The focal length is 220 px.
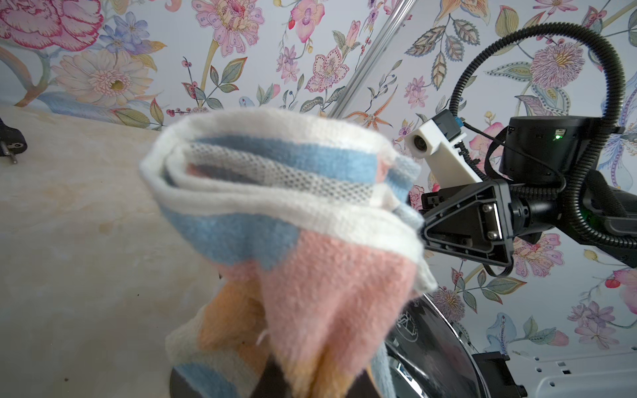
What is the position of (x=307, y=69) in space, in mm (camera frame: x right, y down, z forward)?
(-26, -363, 696)

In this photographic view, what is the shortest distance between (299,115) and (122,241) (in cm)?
37.2

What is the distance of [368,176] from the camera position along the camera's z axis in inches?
2.39

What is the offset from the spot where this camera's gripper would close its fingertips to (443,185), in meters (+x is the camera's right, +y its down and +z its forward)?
(0.147, -0.060, 0.161)

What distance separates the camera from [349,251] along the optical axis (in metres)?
0.05

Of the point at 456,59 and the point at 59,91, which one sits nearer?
the point at 59,91

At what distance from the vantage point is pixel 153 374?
0.06 meters

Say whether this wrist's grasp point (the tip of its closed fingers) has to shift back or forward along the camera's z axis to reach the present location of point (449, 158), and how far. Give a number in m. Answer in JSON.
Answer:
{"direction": "forward", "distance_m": 0.142}

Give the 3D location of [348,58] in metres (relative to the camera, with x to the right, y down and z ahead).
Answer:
(0.112, -0.434, 0.765)

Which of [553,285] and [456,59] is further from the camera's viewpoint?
[456,59]

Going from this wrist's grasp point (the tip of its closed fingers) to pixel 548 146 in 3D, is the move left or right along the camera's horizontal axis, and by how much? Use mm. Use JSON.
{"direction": "right", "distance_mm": 221}

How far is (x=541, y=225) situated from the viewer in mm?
230

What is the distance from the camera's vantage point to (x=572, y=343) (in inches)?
20.67

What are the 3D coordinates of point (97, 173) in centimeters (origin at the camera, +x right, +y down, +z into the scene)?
(-35.1, -3.1, 35.9)

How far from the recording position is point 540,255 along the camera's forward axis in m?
0.56

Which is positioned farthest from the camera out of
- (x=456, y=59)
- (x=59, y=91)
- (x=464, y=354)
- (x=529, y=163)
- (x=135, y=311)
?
(x=456, y=59)

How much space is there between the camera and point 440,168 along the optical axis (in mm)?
250

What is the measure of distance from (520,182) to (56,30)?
68.5 cm

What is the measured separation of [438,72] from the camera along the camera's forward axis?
0.69 m

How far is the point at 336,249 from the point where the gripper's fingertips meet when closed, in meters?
0.06

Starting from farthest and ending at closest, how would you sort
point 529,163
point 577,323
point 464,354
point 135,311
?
point 577,323, point 135,311, point 529,163, point 464,354

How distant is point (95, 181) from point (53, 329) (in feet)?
0.68

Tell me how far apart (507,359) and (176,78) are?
789 mm

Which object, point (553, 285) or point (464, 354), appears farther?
point (553, 285)

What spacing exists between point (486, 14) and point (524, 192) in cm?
65.3

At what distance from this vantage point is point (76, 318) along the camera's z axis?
0.23 meters

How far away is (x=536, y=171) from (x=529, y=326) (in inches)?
23.02
